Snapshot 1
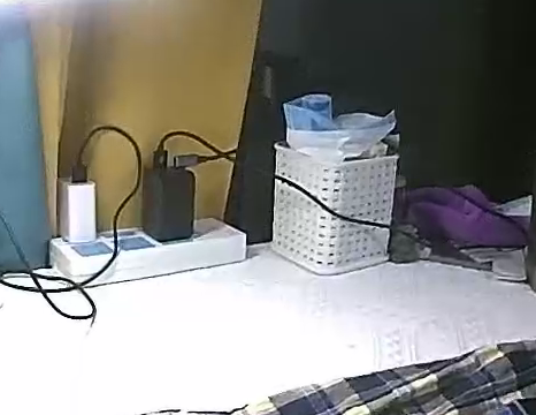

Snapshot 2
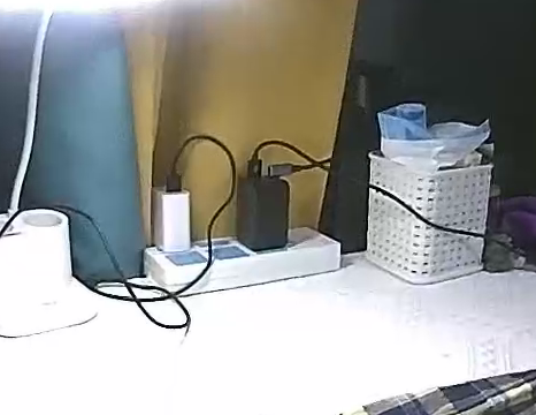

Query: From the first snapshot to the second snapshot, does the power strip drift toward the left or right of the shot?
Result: Right
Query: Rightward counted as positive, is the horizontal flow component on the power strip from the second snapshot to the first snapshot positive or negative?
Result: Negative
